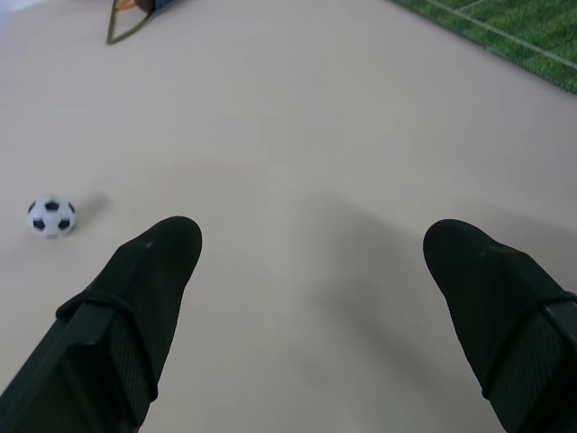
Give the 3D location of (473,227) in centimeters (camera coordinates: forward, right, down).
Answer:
(9.1, 4.8, 0.3)

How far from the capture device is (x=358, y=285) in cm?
11.7

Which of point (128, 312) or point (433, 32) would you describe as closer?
point (128, 312)

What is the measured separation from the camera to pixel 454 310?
0.086m

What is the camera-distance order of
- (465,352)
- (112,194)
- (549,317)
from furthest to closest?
(112,194) → (465,352) → (549,317)

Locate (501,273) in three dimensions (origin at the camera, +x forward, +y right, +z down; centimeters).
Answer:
(7.1, 4.3, 1.1)

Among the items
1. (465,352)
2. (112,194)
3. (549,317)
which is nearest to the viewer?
(549,317)

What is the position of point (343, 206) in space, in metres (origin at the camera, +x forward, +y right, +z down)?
(0.152, 0.024, -0.005)

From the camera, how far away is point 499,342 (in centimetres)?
6.9

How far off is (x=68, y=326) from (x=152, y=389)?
0.074ft

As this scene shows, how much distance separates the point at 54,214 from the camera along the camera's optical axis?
19.2 centimetres

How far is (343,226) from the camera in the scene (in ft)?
0.471

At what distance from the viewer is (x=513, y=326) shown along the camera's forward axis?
0.066 meters

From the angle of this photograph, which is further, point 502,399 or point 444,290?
point 444,290

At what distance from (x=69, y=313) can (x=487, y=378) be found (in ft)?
0.266

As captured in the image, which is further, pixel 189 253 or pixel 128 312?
pixel 189 253

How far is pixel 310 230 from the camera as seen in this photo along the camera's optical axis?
145mm

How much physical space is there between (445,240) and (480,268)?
0.055 feet

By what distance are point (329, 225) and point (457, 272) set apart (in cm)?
6.4

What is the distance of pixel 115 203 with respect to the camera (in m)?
0.191

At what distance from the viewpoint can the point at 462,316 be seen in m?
0.083
